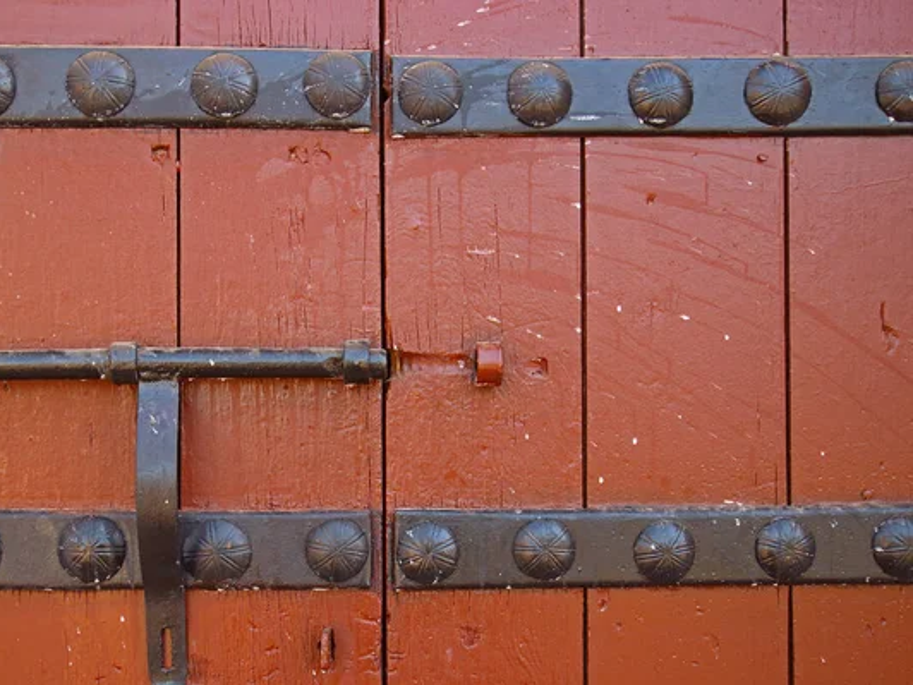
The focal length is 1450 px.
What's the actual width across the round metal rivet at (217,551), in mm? approximately 52 millimetres
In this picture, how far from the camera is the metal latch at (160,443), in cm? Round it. approximately 108 centimetres
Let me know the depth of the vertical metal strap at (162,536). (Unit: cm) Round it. approximately 108 centimetres
